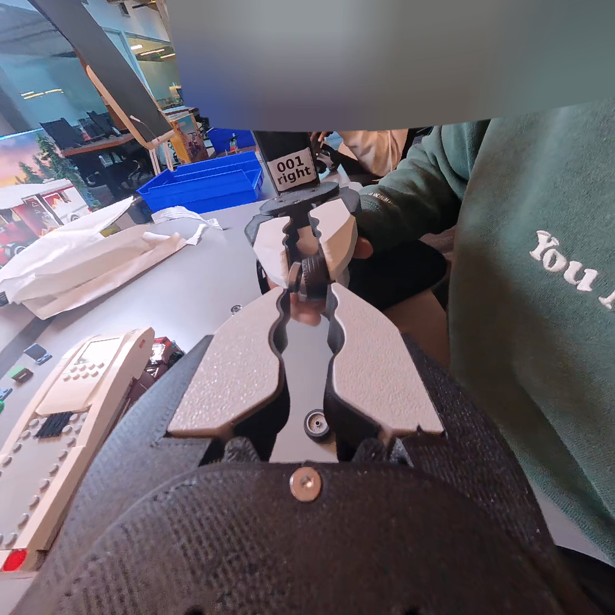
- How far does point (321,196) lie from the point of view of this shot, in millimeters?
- 211 millimeters
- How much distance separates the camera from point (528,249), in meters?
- 0.163 meters
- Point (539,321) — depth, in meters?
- 0.160 meters
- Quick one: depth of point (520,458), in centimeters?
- 18.1 centimeters
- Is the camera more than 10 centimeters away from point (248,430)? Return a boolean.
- false
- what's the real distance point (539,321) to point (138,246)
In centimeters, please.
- 60.1 centimeters
